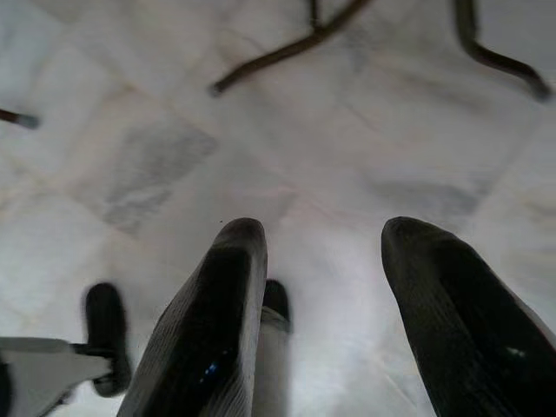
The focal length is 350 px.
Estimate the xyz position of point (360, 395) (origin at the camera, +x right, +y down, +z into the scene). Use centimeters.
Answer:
(13.6, 32.2, 60.3)

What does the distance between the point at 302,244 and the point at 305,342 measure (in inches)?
6.72

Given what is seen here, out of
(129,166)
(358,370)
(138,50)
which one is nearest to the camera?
(358,370)

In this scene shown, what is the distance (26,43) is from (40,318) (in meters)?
0.659

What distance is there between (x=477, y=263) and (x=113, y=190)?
724 mm

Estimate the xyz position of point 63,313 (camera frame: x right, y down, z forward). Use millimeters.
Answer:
(-403, 200, 659)

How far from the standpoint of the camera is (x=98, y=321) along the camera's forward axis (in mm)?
616

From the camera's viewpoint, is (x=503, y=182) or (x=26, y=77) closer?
(x=503, y=182)

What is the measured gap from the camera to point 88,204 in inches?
27.22

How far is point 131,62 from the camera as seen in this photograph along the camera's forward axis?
2.707 feet

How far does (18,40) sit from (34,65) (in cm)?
8.2

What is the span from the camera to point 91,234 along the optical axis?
0.679 metres

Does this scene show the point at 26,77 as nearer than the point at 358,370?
No

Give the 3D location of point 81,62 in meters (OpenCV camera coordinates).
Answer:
(-0.474, -0.342, 0.840)

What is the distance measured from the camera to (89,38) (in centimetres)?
85.2

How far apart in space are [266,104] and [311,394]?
54.8 centimetres

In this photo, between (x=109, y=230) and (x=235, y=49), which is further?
(x=235, y=49)

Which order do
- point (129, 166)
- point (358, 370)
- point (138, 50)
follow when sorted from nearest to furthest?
point (358, 370)
point (129, 166)
point (138, 50)

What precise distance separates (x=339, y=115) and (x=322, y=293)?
343 mm

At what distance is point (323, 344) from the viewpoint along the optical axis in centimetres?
61.7

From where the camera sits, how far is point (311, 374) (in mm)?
613

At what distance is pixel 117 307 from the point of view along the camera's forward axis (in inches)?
25.26

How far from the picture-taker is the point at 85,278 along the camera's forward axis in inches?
26.25
